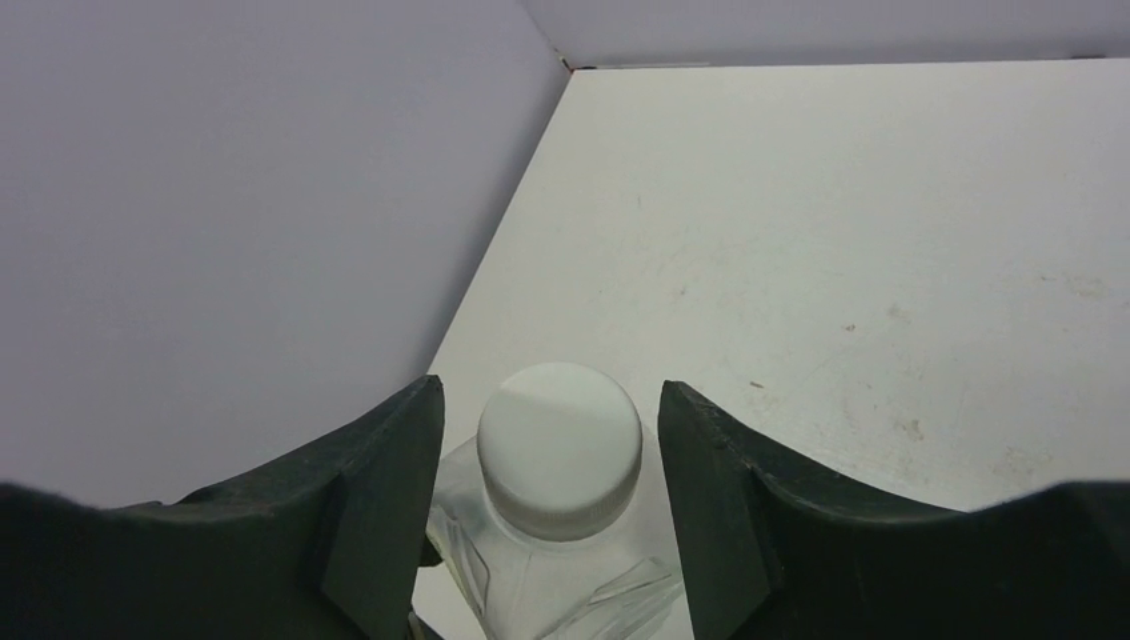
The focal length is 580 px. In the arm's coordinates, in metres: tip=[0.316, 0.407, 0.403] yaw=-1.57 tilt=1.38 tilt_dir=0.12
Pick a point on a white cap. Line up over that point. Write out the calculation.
White cap: at (559, 423)
Going straight down, the gripper lands at: (548, 389)
Gap right in the image ≈ 0.002 m
Gap up in the image ≈ -0.009 m
Image right, in the arm's axes = (cos(yaw), sin(yaw)) = (cos(-1.57), sin(-1.57)) = (0.001, -1.000)
Image up, in the arm's axes = (-sin(yaw), cos(yaw)) = (1.000, 0.001)
Move = gap right × image right + gap up × image up = 0.002 × (0.001, -1.000) + (-0.009) × (1.000, 0.001) = (-0.009, -0.002) m
Goal = tip + move = (0.316, 0.407) + (-0.009, -0.002) = (0.307, 0.405) m
Length of the move = √((-0.009)² + (-0.002)²) = 0.009 m
Lined up already (within 0.02 m)? 0.009 < 0.02, so yes
